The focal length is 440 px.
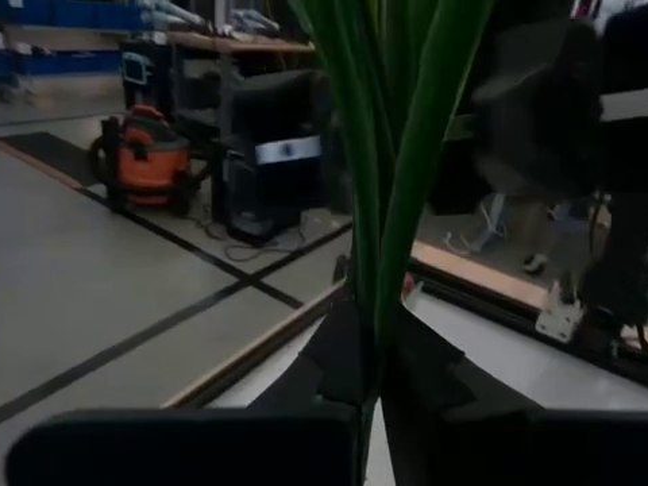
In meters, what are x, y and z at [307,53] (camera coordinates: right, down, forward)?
(-0.157, -1.782, 4.119)

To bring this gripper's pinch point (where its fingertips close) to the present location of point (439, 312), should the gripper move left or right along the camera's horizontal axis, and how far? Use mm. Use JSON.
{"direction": "right", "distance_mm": 182}

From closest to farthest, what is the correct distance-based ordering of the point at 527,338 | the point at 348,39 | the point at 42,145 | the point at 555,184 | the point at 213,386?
the point at 348,39 → the point at 555,184 → the point at 213,386 → the point at 527,338 → the point at 42,145

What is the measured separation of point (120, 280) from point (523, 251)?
251.5 centimetres

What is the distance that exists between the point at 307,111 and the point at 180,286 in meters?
2.236

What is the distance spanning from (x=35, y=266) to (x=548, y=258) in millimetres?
3033

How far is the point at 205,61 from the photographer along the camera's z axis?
137.99 inches

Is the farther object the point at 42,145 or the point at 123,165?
the point at 42,145

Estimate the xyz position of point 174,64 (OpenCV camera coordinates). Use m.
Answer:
(-1.152, -1.382, 3.400)

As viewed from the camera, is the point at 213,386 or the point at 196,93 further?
the point at 196,93

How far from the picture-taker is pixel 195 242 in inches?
107.37

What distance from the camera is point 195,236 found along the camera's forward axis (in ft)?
9.119

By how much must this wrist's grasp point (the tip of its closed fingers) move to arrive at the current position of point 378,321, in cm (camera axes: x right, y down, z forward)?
(-0.1, -0.4, -2.0)

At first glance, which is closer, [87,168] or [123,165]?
[123,165]

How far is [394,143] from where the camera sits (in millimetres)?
90

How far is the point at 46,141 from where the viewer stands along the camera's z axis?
4.106 meters

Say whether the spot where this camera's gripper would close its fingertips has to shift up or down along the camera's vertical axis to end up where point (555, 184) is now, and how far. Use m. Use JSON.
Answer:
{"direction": "up", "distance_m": 0.040}

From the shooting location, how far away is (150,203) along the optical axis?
2967 mm

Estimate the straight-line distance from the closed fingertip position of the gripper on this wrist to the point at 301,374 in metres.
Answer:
0.044

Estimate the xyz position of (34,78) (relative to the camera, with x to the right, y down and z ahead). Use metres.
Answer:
(-3.248, -1.840, 4.944)

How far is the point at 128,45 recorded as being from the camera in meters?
3.513

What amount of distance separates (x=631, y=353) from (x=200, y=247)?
236.4 cm

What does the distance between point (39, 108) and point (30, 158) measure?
1716mm

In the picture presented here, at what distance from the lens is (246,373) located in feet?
1.866

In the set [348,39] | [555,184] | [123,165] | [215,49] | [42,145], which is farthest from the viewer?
[42,145]

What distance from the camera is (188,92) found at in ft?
11.575

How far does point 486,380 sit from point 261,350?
22.06 inches
